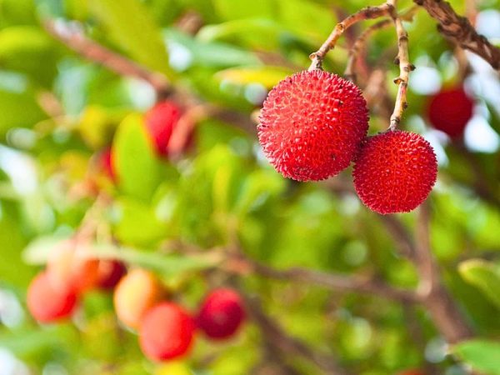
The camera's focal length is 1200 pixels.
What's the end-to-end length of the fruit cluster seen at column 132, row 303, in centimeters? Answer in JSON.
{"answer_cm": 7.6}
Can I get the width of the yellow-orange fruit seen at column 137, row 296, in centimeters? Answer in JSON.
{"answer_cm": 2.1}
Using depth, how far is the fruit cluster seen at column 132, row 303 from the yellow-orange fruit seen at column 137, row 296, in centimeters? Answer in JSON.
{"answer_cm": 0.3}
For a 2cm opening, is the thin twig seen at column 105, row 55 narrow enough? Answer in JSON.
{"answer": true}
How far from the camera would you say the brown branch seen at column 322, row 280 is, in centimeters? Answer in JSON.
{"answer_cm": 42.2}
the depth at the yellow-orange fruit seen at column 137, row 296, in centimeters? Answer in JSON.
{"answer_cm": 42.6}
